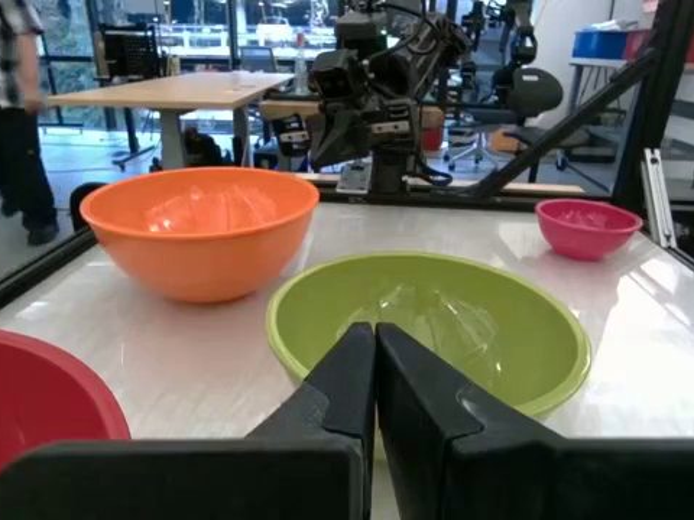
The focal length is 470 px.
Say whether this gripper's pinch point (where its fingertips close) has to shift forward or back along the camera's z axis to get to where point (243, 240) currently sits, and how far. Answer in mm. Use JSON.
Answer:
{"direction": "forward", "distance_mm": 280}

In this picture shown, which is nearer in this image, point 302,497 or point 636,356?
point 302,497

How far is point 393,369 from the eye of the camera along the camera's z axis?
8.4 cm

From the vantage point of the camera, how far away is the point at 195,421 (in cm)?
32.5

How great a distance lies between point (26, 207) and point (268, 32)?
2.095 meters

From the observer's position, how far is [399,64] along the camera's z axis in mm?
576

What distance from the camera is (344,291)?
14.70 inches

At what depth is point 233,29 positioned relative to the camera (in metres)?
3.441

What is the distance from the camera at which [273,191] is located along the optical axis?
0.541 m

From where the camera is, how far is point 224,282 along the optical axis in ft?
1.371

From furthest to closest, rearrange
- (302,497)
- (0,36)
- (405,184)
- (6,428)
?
(0,36), (405,184), (6,428), (302,497)

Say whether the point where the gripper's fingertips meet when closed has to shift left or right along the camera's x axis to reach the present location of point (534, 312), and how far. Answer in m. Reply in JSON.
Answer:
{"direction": "right", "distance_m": 0.124}

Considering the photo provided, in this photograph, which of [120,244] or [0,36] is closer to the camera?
[120,244]

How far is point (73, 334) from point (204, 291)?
0.124 m

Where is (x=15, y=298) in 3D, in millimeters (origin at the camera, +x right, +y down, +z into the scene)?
(-337, 39, 458)

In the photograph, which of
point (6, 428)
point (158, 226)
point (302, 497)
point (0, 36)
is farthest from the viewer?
point (0, 36)

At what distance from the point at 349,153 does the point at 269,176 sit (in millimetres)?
104

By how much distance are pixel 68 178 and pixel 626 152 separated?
3.680 m

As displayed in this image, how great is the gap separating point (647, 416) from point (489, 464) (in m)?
0.374

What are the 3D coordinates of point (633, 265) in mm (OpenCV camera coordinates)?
(348, 6, 577)

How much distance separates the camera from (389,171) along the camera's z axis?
27.75 inches

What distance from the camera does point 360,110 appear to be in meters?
0.566

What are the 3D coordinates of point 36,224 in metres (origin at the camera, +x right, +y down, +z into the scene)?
(-1.681, -0.192, 2.456)

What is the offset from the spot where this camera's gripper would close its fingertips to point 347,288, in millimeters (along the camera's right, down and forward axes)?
(-6, 2, 264)

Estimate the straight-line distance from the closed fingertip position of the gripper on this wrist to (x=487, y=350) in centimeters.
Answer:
26.6

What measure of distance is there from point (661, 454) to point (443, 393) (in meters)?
0.037
